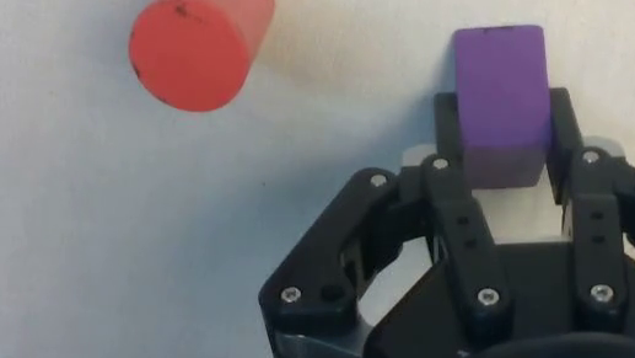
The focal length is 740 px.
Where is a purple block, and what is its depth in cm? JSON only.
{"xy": [500, 60], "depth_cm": 23.8}
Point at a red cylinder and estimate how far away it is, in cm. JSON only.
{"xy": [198, 38], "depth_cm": 18.0}
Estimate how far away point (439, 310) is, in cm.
14.4
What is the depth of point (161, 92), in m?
0.187
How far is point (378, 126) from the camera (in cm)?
25.8
